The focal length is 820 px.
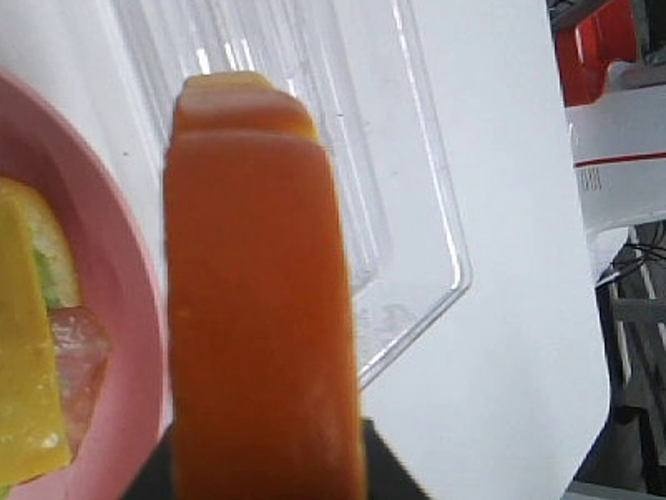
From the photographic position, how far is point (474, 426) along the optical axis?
1.735ft

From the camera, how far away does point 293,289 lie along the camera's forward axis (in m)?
0.078

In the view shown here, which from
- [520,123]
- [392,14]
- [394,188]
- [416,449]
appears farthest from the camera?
[520,123]

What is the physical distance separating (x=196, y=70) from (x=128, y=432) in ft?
0.494

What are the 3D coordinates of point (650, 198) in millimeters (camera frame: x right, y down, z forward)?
(661, -107, 1796)

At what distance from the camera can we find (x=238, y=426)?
0.076 metres

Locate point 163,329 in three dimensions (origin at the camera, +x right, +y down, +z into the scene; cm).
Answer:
(-5.7, 2.7, 27.3)

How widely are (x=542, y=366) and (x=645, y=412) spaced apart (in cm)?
262.0

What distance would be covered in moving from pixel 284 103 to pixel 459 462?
1.470 ft

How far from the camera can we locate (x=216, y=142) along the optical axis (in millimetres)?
83

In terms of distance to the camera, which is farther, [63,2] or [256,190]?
[63,2]

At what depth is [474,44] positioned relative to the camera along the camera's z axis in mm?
538

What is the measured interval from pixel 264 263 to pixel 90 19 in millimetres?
250

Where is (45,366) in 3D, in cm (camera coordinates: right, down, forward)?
(-8.2, 3.3, 22.9)

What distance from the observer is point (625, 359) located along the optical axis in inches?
120.40

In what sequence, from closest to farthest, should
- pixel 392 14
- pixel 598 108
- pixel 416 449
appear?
pixel 392 14 → pixel 416 449 → pixel 598 108

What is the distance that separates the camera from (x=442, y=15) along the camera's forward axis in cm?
50.8

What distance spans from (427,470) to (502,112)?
0.245 metres

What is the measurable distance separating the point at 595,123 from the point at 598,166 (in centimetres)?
9.4

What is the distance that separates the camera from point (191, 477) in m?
0.076

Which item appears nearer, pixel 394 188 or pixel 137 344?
pixel 137 344

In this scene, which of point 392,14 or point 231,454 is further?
point 392,14

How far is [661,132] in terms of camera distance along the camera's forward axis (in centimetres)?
173.6
